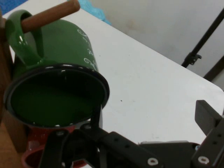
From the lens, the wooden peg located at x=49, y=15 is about 15.4 centimetres away.
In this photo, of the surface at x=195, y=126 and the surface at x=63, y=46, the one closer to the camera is the surface at x=63, y=46.
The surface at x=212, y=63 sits 101.9 centimetres from the camera.
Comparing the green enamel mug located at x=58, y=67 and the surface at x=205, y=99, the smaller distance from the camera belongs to the green enamel mug located at x=58, y=67.
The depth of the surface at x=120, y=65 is 54.5 centimetres.
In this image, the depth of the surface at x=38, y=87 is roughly 21.7 centimetres.
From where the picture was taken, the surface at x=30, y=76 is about 15.7 centimetres away.
